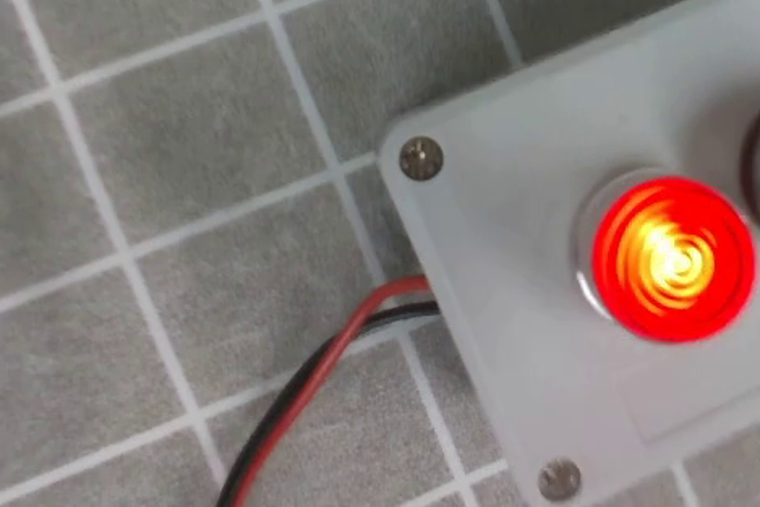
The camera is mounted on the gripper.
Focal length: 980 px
Edge to edge, how wide is the button switch?
2.6 centimetres.

How far into the scene is the button switch, counting from the camera?
14.6 centimetres.

